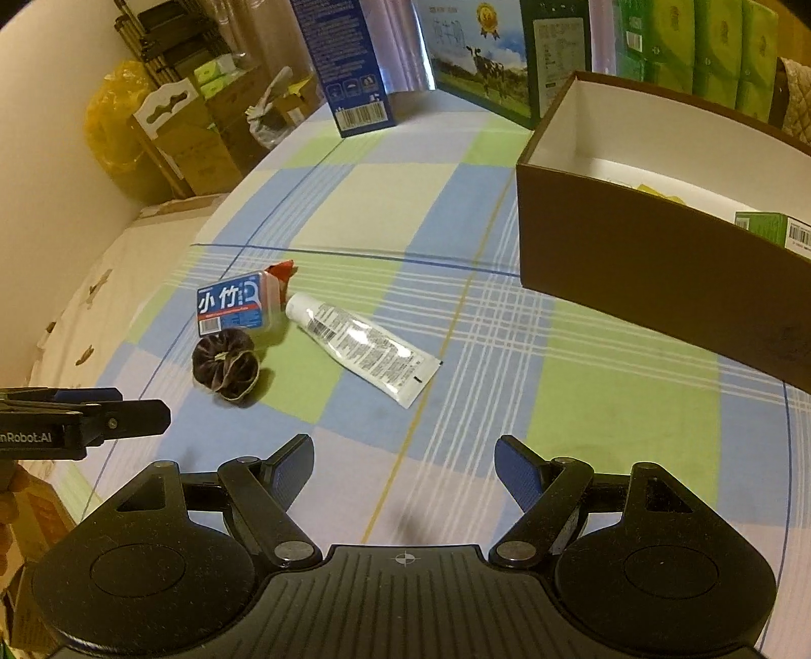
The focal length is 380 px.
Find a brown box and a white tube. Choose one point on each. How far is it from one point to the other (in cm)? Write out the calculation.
Brown box: at (665, 266), depth ~ 20.2 cm
White tube: at (359, 344), depth ~ 29.9 cm
Offset across the image ~ 21.3 cm
Depth offset = 29.9 - 20.2 = 9.7 cm
Total distance = sqrt(offset across the image**2 + depth offset**2) = sqrt(21.3**2 + 9.7**2) = 23.4 cm
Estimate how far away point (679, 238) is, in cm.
17.8
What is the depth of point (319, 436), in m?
0.27
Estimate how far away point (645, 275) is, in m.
0.22
